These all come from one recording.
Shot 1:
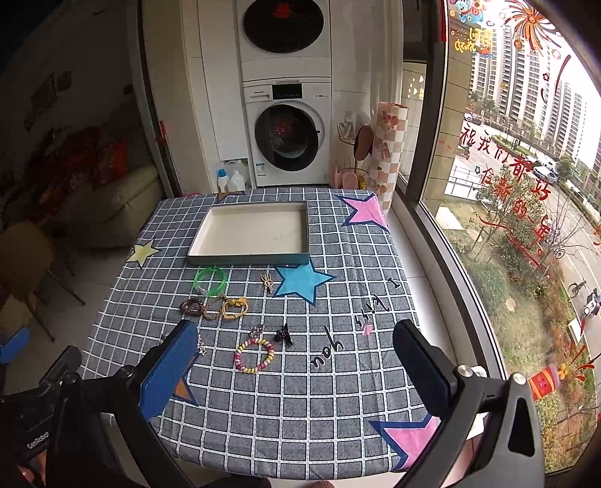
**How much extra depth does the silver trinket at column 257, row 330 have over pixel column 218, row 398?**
8.7 cm

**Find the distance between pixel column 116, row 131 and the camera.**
128.1 cm

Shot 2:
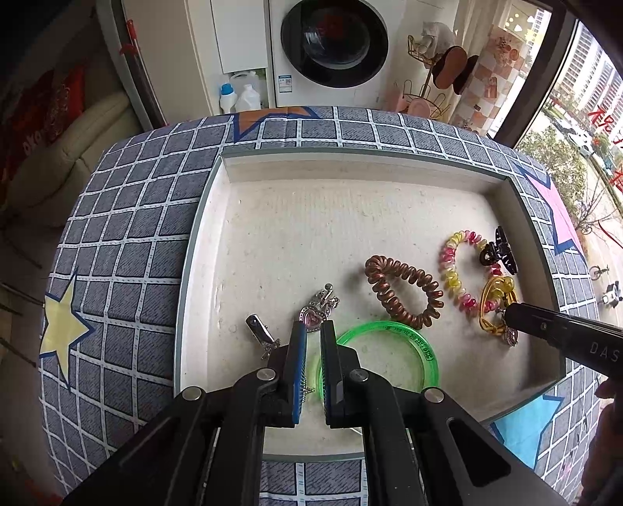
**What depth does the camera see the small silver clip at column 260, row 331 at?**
14.5 cm

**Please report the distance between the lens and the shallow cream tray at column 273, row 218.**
18.7 cm

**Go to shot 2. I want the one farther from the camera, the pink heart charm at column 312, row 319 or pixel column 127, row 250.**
Pixel column 127, row 250

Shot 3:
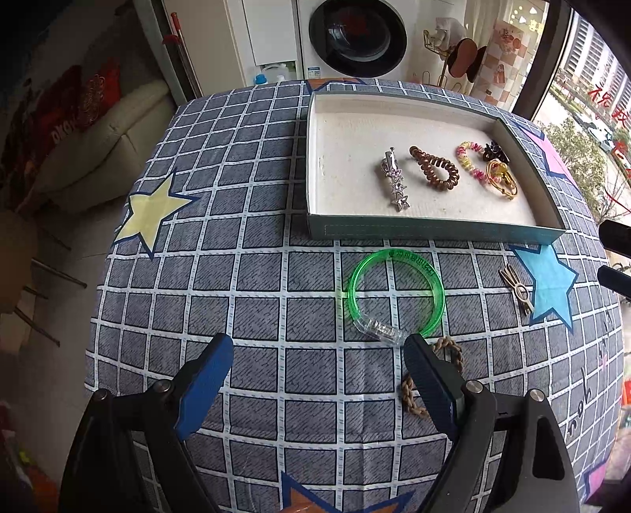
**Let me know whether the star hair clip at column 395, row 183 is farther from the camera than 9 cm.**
Yes

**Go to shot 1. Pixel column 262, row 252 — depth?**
55.5 cm

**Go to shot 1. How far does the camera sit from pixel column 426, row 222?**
120.0 cm

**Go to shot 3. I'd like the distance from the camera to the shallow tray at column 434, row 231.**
18.7 cm

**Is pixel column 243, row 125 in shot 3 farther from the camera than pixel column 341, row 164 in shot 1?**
No

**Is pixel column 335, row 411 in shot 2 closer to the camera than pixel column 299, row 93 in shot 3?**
Yes

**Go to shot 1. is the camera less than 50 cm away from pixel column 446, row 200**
No

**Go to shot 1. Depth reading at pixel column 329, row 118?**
139.9 cm

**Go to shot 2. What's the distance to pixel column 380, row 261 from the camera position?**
15.5 cm

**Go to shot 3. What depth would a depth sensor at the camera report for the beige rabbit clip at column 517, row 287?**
17.7 cm

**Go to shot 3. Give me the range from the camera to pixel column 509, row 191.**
22.0 cm

